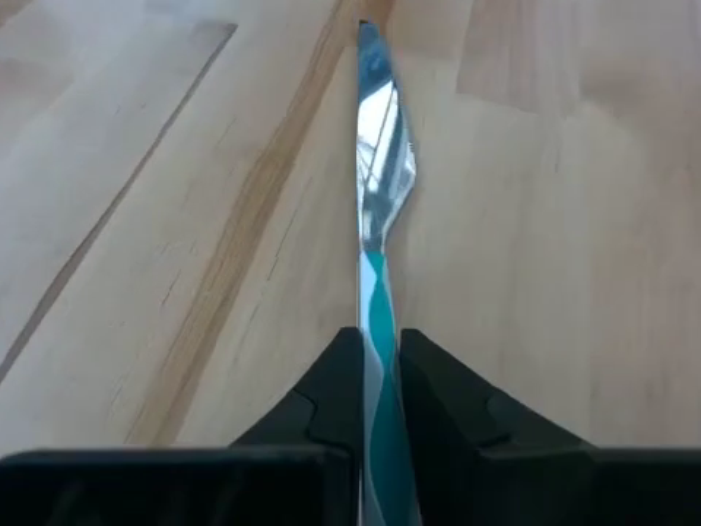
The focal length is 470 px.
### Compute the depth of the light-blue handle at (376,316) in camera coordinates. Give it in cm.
10.7

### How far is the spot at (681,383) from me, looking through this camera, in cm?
10.2

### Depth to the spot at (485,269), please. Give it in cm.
11.5

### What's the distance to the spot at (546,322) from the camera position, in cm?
10.9

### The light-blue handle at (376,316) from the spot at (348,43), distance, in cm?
10.1

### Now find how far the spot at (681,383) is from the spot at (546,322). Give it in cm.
3.0

